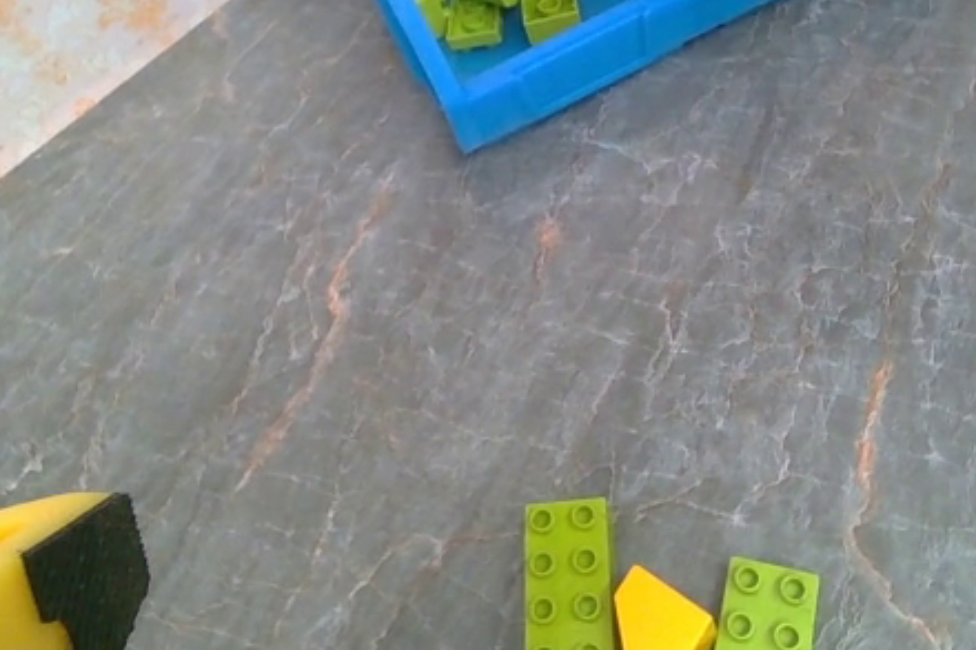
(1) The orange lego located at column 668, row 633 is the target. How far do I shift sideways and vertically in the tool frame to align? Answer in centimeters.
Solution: right: 3.5 cm; down: 17.7 cm
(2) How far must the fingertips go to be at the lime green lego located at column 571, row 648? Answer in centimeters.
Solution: 23.8 cm
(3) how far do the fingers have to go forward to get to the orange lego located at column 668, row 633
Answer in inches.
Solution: 5.1 in
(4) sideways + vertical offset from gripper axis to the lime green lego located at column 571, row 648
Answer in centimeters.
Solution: right: 0.3 cm; down: 19.5 cm
